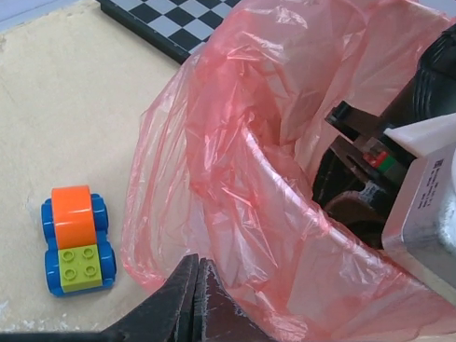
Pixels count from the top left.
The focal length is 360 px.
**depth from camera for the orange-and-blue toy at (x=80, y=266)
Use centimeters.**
30.0 centimeters

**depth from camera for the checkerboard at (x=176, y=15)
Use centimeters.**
52.9 centimeters

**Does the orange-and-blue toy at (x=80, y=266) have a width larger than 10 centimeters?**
no

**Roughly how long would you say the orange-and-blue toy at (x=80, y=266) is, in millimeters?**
93 millimeters

